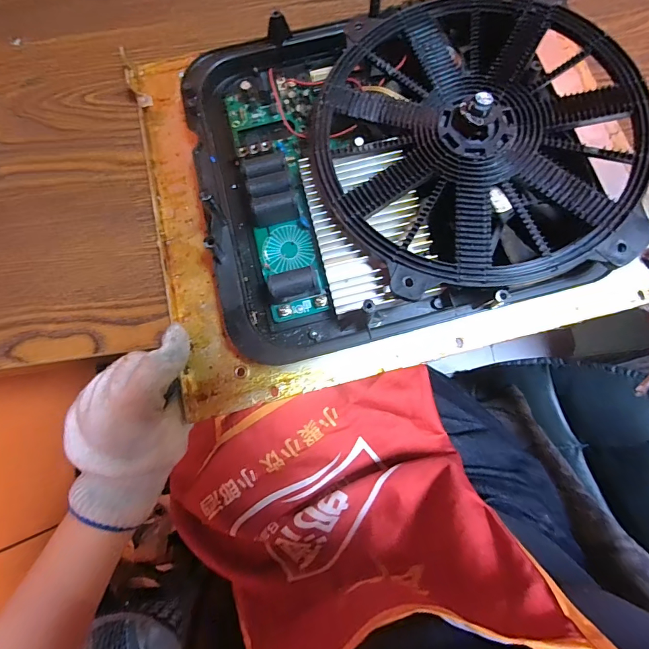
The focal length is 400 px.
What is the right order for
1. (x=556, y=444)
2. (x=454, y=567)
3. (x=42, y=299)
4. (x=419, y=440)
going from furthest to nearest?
(x=556, y=444) > (x=419, y=440) > (x=42, y=299) > (x=454, y=567)

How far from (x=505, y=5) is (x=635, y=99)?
122mm

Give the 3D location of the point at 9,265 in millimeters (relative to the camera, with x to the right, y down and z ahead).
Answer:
(-264, -51, 334)

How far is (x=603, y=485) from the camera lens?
21.89 inches

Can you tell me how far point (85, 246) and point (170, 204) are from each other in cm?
8.1

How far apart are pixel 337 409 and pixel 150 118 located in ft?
1.08

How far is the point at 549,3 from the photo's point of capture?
283mm

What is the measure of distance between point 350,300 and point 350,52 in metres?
0.20

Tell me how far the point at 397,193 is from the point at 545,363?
479mm

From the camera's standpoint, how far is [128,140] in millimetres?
351

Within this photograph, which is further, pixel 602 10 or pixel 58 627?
pixel 602 10

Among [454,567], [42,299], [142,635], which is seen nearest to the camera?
[454,567]

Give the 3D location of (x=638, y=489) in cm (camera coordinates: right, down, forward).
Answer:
(39.7, 20.6, 51.9)

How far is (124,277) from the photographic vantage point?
0.33 m

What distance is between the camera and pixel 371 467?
430mm

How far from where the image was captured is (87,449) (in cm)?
28.2

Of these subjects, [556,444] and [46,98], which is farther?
[556,444]

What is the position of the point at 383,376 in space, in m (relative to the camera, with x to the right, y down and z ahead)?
(0.063, 0.054, 0.430)

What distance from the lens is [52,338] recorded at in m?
0.32

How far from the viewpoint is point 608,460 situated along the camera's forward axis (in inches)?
21.48

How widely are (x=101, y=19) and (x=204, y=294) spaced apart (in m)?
0.30

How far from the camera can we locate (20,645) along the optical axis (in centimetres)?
26.0

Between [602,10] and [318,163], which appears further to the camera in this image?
[602,10]
